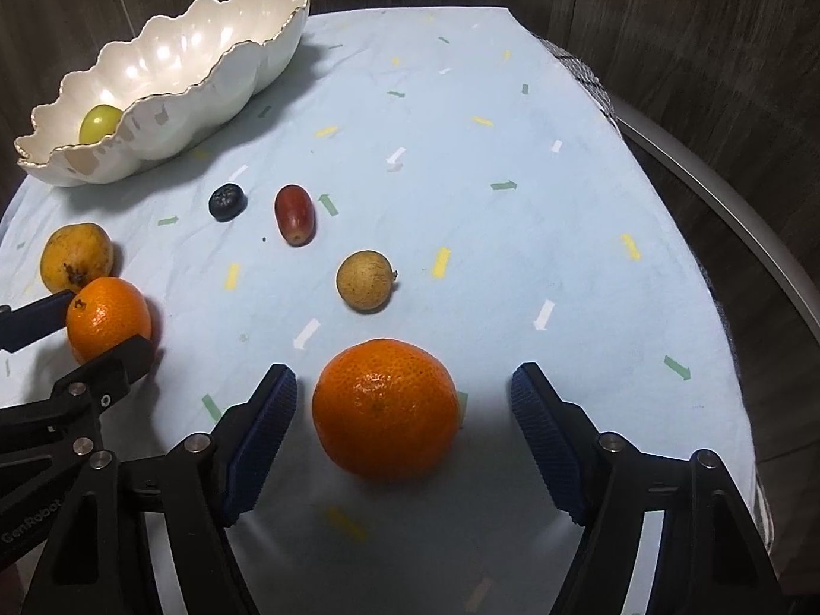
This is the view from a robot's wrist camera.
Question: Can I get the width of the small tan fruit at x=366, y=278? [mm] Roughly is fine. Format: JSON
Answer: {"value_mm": 23}

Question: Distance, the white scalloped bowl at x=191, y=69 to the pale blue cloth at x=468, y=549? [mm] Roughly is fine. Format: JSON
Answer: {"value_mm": 434}

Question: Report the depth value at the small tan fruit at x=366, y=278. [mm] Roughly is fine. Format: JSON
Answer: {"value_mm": 136}

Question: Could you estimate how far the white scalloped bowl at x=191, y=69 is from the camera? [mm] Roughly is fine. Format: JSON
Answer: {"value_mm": 291}

